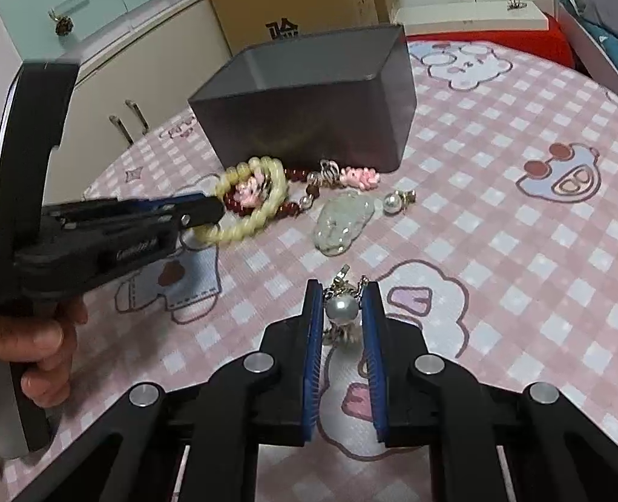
the jade pendant located at (342,220) vs the pearl earring located at (343,308) farther: the jade pendant
distance from the spot at (171,224) to the pearl earring located at (343,308): 98 mm
3D distance between the spot at (43,257) and the jade pendant located at (342,220): 154 mm
distance from camera to the spot at (89,306): 238 mm
the spot at (397,152) / the spot at (89,306) distance: 241 mm
range to the spot at (171,224): 175 mm
farther from camera (the spot at (458,292) vs the spot at (43,257)): the spot at (458,292)
